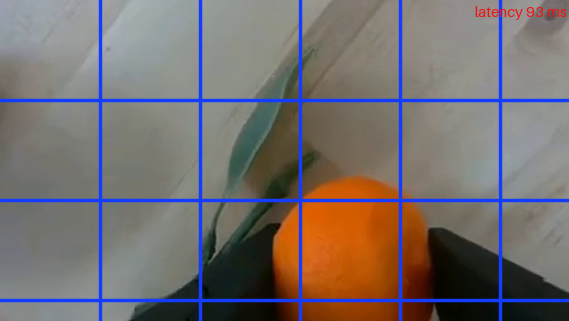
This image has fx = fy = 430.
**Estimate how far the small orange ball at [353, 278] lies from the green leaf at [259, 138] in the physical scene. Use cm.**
approximately 5.2cm

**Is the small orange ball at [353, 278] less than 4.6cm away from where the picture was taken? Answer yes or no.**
no

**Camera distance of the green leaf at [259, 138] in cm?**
approximately 11.8cm

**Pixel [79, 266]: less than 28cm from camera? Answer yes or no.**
yes

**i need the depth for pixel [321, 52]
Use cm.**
approximately 11.5cm

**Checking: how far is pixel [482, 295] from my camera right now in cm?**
approximately 7.4cm

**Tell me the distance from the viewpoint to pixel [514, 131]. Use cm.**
approximately 10.9cm

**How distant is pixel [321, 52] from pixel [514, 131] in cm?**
approximately 5.6cm

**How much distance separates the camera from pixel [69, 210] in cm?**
approximately 12.6cm

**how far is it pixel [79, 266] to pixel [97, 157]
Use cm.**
approximately 3.2cm

